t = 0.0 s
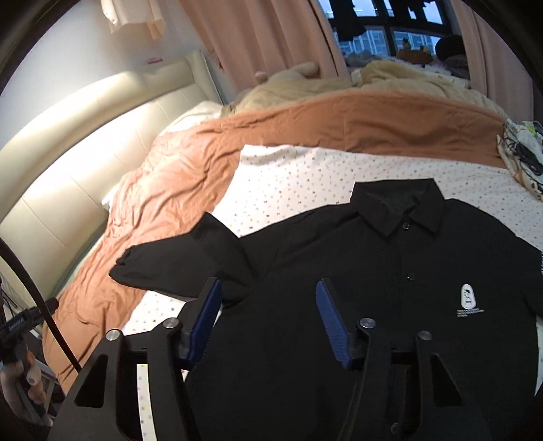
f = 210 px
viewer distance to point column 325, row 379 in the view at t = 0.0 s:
19.3 centimetres.
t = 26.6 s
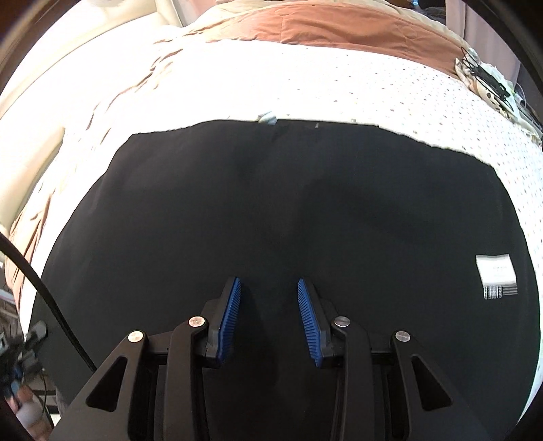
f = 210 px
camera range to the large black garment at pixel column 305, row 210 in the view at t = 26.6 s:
14.3 centimetres.
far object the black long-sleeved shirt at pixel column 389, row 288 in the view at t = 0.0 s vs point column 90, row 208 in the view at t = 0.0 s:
Point column 90, row 208 in the view at t = 0.0 s.
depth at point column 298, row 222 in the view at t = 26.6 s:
14.1 centimetres.
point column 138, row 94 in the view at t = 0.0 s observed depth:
83.8 centimetres.
